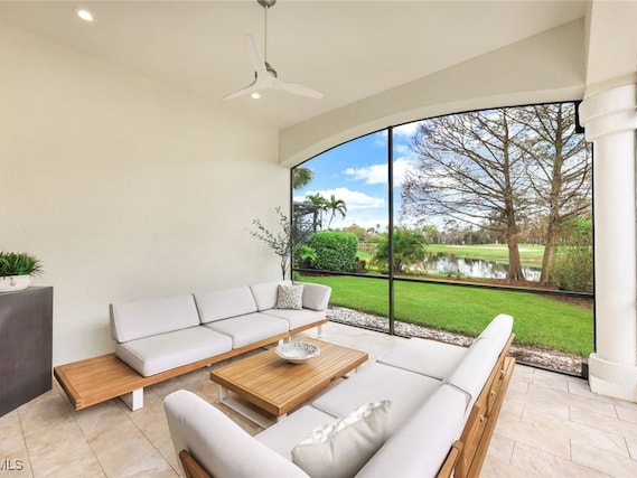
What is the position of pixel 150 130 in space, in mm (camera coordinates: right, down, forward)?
(-2146, -1380, 3548)

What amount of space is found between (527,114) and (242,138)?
3985 millimetres

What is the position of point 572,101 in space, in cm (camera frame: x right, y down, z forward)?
(263, -143, 315)

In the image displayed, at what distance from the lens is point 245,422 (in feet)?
7.11

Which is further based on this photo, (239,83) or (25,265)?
(239,83)

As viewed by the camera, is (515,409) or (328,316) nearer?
(515,409)

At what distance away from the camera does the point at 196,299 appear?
3.36 metres

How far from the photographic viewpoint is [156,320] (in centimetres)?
292

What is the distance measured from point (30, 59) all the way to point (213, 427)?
3.88 meters

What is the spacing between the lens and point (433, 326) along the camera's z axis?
4666mm

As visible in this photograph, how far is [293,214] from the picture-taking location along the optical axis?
18.3 feet

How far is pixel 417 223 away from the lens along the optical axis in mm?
4553

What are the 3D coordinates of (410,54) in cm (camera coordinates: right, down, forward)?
(99, -201, 319)

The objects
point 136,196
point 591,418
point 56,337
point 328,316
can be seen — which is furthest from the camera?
point 328,316

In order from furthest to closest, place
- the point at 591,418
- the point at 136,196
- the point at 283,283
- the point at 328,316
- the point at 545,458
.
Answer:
the point at 328,316
the point at 283,283
the point at 136,196
the point at 591,418
the point at 545,458

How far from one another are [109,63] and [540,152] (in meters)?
5.29

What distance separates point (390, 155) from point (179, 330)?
3659 mm

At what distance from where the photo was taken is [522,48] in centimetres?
303

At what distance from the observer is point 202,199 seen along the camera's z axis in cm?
410

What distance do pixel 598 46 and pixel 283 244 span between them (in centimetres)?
420

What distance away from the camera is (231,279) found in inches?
177

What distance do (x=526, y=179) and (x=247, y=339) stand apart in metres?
3.94

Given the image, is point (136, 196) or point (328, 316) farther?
point (328, 316)
